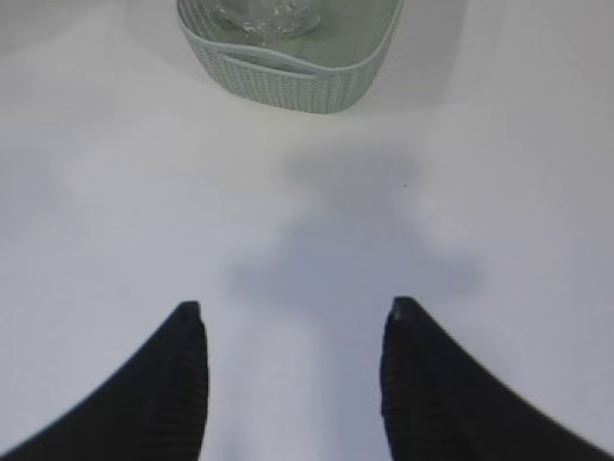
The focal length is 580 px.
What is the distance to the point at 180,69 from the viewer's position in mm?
476

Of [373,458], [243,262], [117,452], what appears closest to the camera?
[117,452]

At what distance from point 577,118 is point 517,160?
6.3 cm

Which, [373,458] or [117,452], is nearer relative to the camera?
[117,452]

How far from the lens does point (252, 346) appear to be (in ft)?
1.36

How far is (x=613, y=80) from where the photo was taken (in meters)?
0.48

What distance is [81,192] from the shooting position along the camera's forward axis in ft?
1.46

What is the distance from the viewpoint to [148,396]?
8.4 cm

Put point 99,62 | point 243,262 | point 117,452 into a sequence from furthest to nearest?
point 99,62, point 243,262, point 117,452

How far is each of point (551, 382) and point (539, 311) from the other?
0.05 metres

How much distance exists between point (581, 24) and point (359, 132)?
0.706 feet

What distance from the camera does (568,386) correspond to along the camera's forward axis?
1.338 ft

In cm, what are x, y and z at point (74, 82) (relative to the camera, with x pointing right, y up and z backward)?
(-19.1, 12.1, -47.2)

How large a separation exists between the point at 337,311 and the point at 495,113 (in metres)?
0.20

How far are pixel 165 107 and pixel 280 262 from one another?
159 millimetres

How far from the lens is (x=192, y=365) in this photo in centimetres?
10.3

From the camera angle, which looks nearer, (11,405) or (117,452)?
(117,452)

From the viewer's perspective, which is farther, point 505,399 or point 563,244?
point 563,244

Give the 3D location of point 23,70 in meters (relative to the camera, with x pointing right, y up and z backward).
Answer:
(-0.234, 0.132, -0.474)

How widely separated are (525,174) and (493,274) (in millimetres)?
85

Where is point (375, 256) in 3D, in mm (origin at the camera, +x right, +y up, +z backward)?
(50, -19, -433)

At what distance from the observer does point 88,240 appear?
434 millimetres

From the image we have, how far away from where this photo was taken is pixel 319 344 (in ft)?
1.36
